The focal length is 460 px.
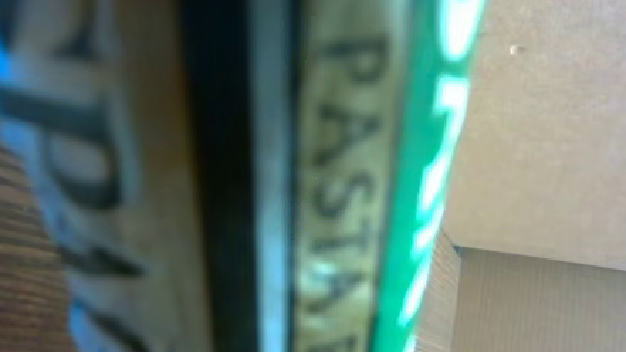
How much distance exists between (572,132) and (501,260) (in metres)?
0.39

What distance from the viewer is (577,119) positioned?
32.8 cm

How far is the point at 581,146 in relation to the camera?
359mm

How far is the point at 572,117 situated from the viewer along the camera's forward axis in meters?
0.33

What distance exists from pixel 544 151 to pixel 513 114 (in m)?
0.06

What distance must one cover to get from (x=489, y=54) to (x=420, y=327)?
1.103 feet

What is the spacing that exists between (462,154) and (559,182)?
0.291 ft

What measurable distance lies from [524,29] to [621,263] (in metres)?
0.47

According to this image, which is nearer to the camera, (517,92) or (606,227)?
(517,92)

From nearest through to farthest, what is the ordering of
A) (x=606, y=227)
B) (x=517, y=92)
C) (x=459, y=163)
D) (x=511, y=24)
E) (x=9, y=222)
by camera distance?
(x=9, y=222) < (x=511, y=24) < (x=517, y=92) < (x=459, y=163) < (x=606, y=227)

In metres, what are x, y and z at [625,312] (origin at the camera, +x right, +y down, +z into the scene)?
(0.386, 0.169, 0.628)

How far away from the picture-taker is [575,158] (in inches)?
14.89

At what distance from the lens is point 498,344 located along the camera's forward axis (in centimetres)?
66.7

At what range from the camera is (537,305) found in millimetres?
663

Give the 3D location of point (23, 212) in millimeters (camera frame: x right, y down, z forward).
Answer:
(-89, 11, 133)

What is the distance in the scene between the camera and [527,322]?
26.11 inches

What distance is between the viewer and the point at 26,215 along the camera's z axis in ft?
0.44

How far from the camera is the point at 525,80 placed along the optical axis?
0.30 metres

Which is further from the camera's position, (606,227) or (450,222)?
(450,222)

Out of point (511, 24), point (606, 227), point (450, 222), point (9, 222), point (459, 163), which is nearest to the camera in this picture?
point (9, 222)

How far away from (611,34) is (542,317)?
0.51 meters

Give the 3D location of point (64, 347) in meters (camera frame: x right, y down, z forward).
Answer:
(-0.083, 0.057, 0.149)

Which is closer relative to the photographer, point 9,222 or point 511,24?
point 9,222
